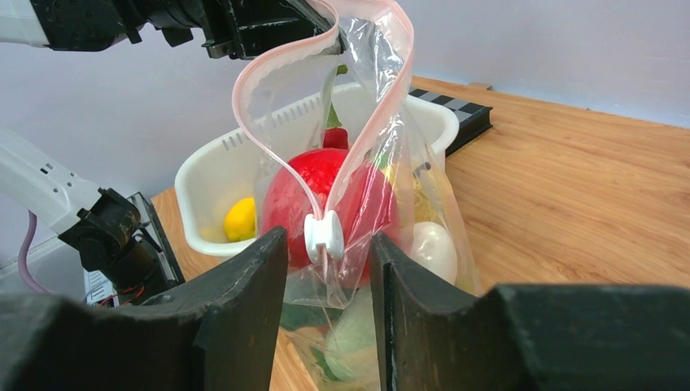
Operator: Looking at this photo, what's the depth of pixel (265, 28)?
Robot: Around 10.2 inches.
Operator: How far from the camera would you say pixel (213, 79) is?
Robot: Around 31.2 inches.
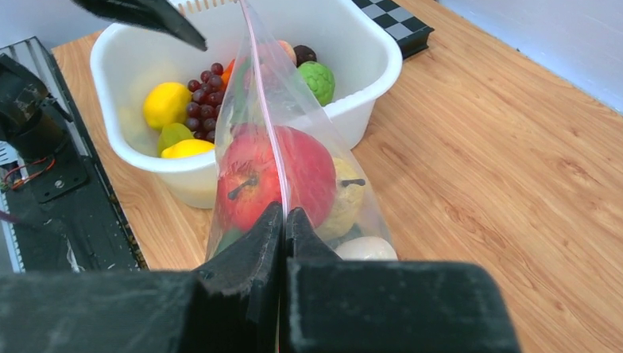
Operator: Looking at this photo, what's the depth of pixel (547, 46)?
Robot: Around 23.9 inches.
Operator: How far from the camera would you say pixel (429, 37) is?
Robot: Around 25.5 inches.
